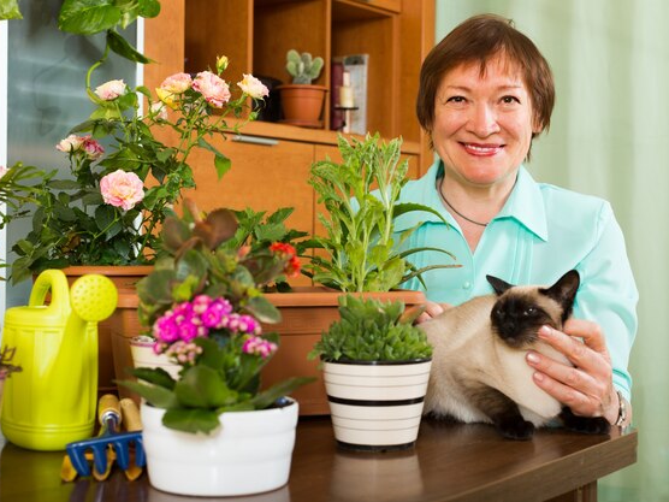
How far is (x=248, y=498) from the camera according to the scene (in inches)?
31.8

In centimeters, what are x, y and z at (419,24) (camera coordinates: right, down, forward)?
(33, -88, 351)

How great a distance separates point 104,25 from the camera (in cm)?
226

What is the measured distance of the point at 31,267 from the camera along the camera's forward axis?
1.40 m

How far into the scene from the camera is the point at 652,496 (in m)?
3.02

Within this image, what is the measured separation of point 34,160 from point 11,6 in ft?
1.31

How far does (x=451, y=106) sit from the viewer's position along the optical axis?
1836mm

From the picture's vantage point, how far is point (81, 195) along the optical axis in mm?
1529

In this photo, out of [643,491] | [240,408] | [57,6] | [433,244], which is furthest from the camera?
[643,491]

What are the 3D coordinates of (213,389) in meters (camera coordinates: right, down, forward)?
(-0.11, 0.12, 0.79)

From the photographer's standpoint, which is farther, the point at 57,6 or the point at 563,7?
the point at 563,7

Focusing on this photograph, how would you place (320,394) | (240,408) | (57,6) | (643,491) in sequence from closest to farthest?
(240,408) → (320,394) → (57,6) → (643,491)

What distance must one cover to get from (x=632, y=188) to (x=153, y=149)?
207cm

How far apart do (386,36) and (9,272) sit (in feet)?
6.27

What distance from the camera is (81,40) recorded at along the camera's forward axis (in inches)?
95.8

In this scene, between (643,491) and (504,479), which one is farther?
(643,491)

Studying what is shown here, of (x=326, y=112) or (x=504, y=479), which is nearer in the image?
(x=504, y=479)

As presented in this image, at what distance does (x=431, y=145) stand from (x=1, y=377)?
134 cm

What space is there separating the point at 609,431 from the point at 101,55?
182 centimetres

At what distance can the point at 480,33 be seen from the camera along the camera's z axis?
177 centimetres

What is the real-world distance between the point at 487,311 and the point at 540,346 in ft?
0.28

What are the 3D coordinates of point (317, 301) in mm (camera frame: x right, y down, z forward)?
(-22, 64, 1136)

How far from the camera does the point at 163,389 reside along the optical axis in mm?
811
